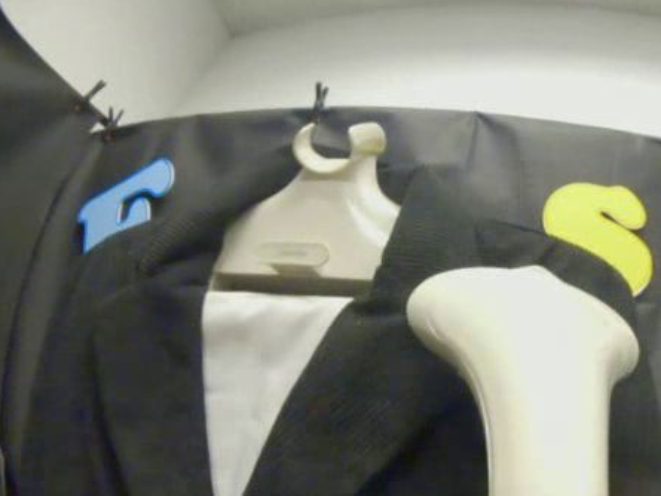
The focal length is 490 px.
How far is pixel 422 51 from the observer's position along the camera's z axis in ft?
5.33

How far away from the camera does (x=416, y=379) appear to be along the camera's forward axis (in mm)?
202

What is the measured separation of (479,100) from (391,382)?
135.7cm

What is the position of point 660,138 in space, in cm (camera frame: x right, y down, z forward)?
(62.0, -29.4, 80.6)

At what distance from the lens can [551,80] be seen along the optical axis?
1.33 meters

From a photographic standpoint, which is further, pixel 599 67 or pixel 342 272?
pixel 599 67

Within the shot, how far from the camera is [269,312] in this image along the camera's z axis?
25.3 cm

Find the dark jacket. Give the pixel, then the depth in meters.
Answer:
(336, 428), 0.190 meters

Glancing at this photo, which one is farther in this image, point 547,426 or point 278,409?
point 278,409

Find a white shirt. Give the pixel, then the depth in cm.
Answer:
(254, 383), 23.1 cm

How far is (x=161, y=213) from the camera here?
915mm

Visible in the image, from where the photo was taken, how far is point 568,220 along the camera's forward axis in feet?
2.38

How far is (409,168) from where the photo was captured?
31.8 cm

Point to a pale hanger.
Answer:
(321, 220)

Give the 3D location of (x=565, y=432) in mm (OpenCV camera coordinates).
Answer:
(55, 51, 98)

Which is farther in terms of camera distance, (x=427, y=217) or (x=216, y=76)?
(x=216, y=76)

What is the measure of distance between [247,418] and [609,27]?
6.188ft

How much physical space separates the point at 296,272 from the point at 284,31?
2156mm

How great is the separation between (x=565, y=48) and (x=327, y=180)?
1.51m

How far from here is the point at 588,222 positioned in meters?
0.72
